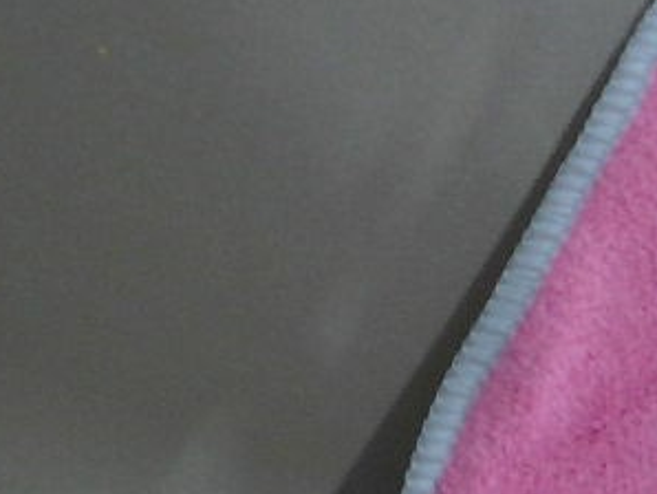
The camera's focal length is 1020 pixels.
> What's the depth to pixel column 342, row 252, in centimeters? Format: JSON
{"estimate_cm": 17}
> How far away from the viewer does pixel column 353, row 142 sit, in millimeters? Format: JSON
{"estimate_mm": 163}
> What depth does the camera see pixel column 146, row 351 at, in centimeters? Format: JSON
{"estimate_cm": 16}
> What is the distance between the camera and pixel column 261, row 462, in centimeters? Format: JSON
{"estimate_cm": 17}
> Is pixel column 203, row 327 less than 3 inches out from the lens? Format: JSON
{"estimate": false}
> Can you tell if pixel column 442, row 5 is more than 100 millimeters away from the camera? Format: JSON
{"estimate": true}
